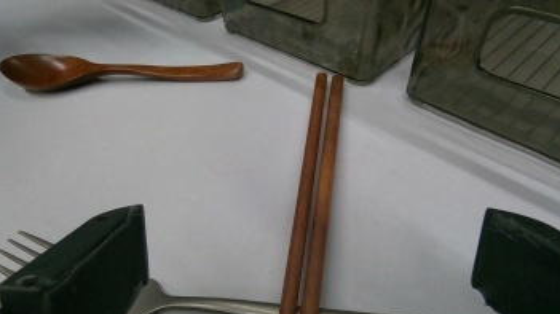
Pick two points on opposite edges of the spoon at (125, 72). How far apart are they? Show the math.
Actual size ≈ 17.8 cm
Edge pixels: (2, 72), (241, 72)
Size in pixels = 241 - 2 = 239 px
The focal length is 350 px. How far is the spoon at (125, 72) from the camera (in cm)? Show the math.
Depth = focal length * actual size / size in pixels = 350 * 17.8 / 239 = 26.1 cm
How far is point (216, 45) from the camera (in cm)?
28.4
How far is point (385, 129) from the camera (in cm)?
19.7
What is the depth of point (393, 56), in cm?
22.9
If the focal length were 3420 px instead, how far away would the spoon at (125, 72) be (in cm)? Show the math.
Depth = focal length * actual size / size in pixels = 3420 * 17.8 / 239 = 254.7 cm
